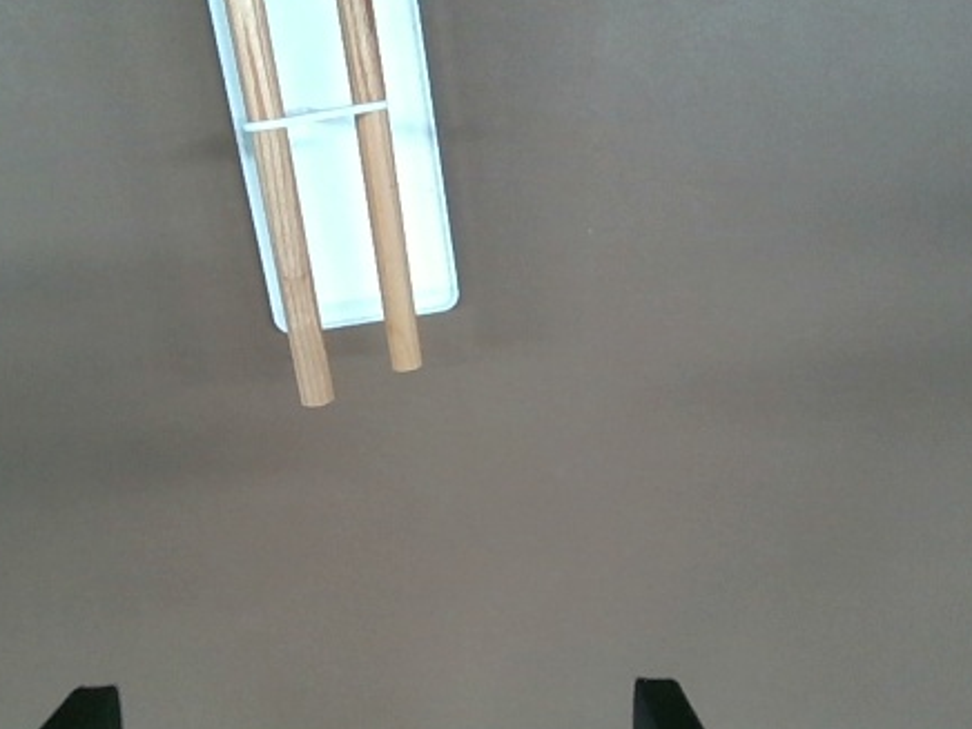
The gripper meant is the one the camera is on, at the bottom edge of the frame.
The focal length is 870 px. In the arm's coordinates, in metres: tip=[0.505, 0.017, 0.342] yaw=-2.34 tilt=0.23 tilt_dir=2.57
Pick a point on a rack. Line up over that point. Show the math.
Rack: pixel (420, 161)
Going straight down, the gripper lands at: (388, 338)
Error right in the picture ≈ 0.019 m
Error up in the picture ≈ 0.071 m
Picture right, in the arm's axes = (cos(yaw), sin(yaw)) = (cos(-2.34), sin(-2.34)) = (-0.696, -0.718)
Picture up, in the arm's axes = (-sin(yaw), cos(yaw)) = (0.718, -0.696)
Move = error right · picture right + error up · picture up = 0.019 · (-0.696, -0.718) + 0.071 · (0.718, -0.696) = (0.038, -0.063) m
Target = tip + move = (0.505, 0.017) + (0.038, -0.063) = (0.543, -0.046) m
Distance to move = √(0.038² + (-0.063)²) = 0.074 m
Lined up before moving (within 0.02 m)? 0.074 ≥ 0.02, so no
